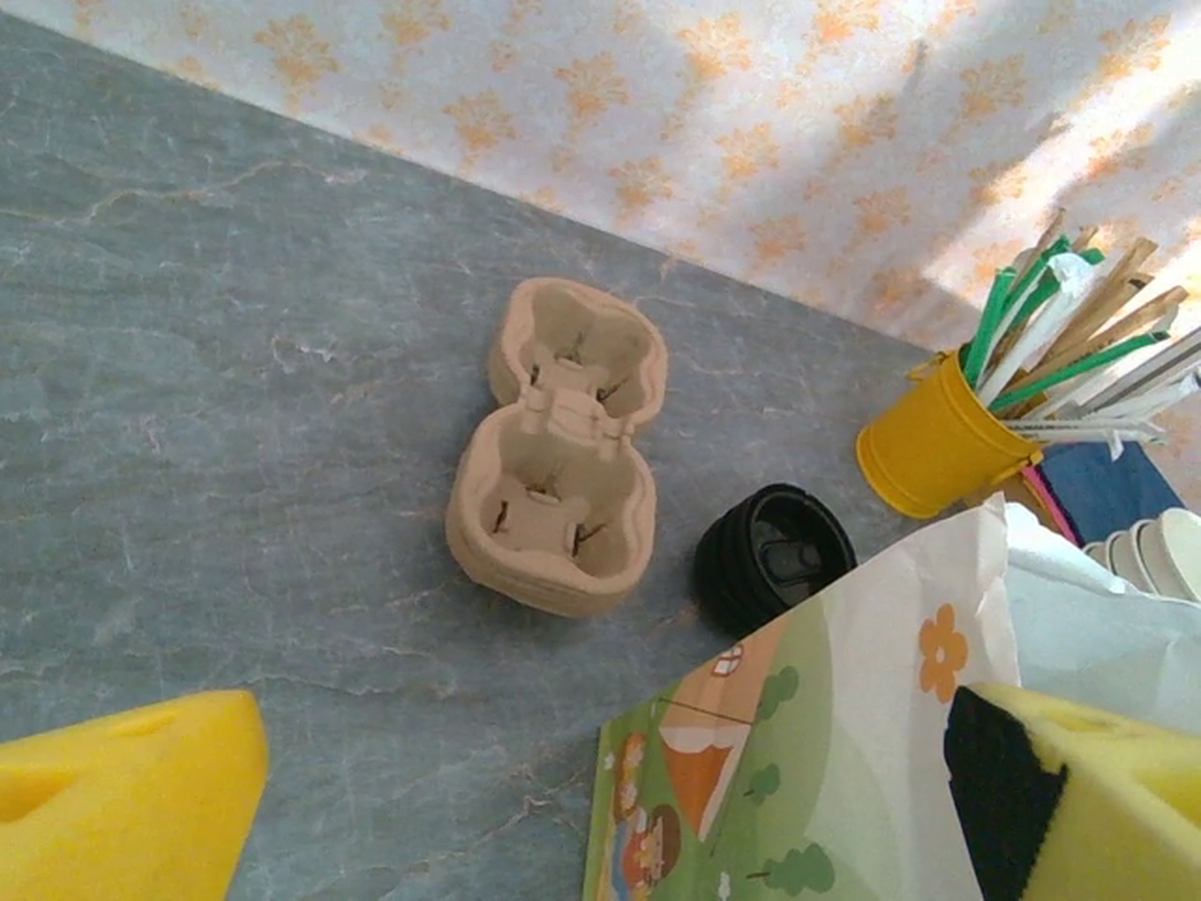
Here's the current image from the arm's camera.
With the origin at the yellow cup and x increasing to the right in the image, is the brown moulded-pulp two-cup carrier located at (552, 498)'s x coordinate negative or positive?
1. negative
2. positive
1

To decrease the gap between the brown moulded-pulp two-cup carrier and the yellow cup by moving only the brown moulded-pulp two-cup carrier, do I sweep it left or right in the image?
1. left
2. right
2

